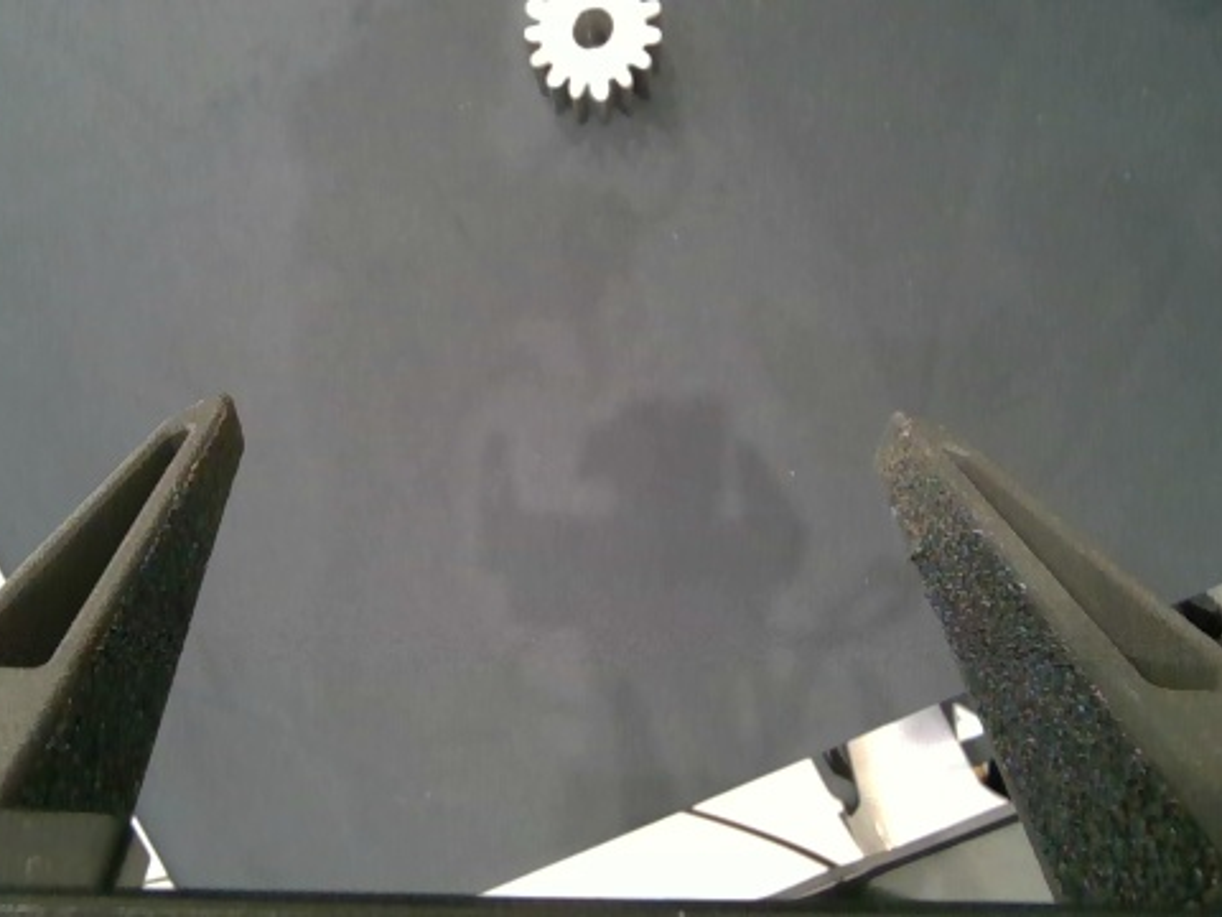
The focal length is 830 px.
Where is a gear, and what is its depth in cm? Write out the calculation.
Location: (596, 36)
Endpoints: (530, 59), (653, 59)
Apparent size = 653 − 530 = 123 px
Actual size ≈ 4.6 cm
Distance from the camera = focal length × actual size / apparent size = 830 × 4.6 / 123 = 31.0 cm
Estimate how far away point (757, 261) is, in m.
0.337
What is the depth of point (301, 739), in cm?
38.9
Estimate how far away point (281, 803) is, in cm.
39.4
